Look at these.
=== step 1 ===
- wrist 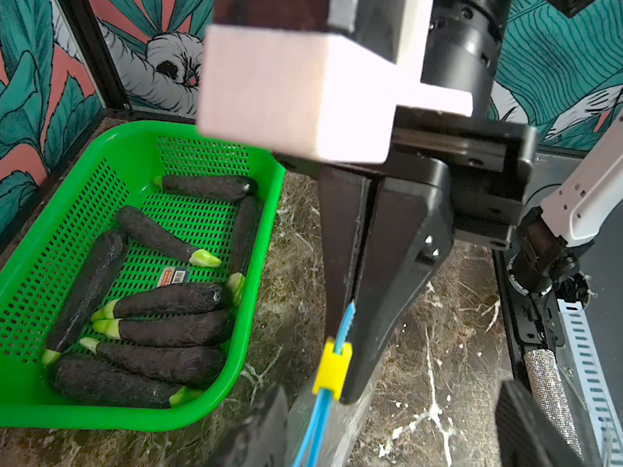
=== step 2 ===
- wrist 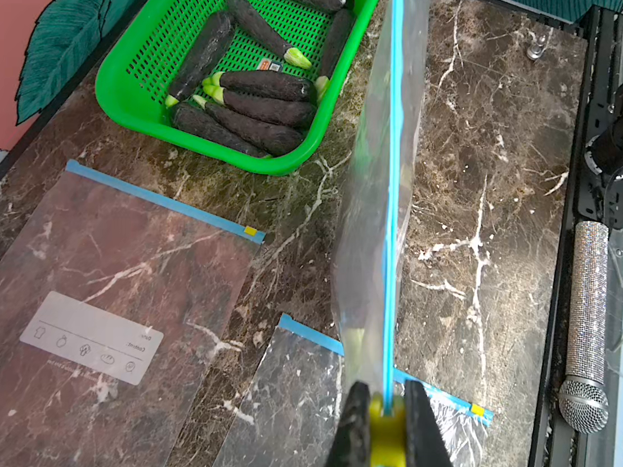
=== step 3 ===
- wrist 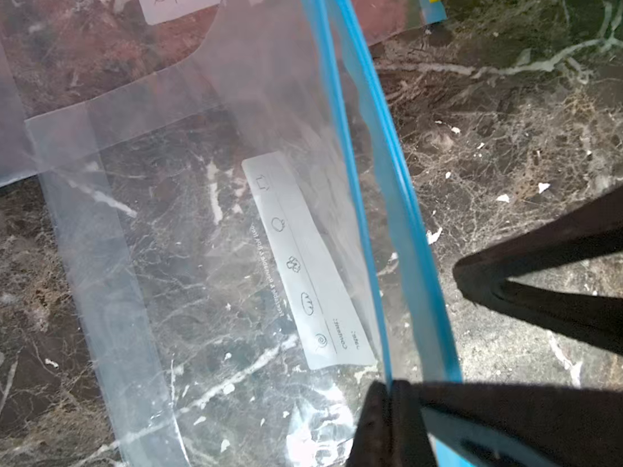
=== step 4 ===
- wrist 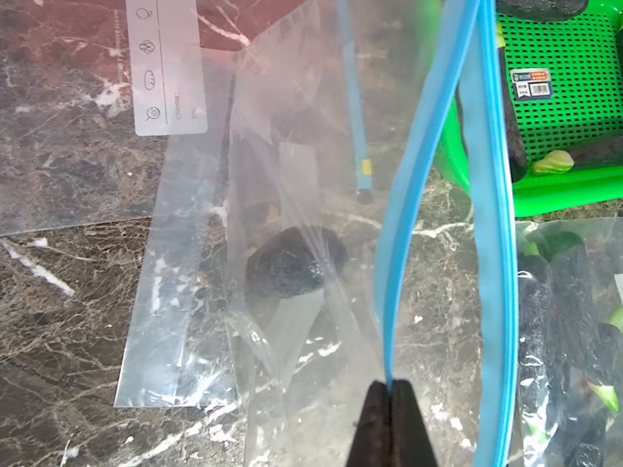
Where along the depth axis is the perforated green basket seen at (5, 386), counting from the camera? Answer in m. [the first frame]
I'd estimate 0.474 meters.

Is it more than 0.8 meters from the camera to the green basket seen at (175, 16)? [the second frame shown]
no

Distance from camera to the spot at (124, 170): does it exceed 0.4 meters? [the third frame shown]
no

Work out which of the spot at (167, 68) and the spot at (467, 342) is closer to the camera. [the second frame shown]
Should be the spot at (467, 342).

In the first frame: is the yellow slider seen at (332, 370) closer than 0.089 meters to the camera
no

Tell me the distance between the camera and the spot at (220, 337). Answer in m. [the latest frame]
0.338 meters from the camera.

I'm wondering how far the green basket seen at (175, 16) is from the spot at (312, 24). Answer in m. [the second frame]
It's about 0.198 meters.

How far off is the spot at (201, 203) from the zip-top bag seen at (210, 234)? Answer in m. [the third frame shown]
Around 0.021 meters.

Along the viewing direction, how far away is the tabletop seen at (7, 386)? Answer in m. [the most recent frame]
0.322 meters or so.

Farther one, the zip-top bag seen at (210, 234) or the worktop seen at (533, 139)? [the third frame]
The zip-top bag sits farther back.

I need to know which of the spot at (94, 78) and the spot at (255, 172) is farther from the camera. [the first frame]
It's the spot at (94, 78).

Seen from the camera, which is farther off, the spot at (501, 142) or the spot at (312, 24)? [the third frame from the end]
The spot at (312, 24) is deeper.

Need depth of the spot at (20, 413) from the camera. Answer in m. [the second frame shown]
0.483 meters.

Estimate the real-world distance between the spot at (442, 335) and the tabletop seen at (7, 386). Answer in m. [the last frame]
The distance is about 0.332 meters.

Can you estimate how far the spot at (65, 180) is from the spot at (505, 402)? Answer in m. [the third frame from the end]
~0.602 meters

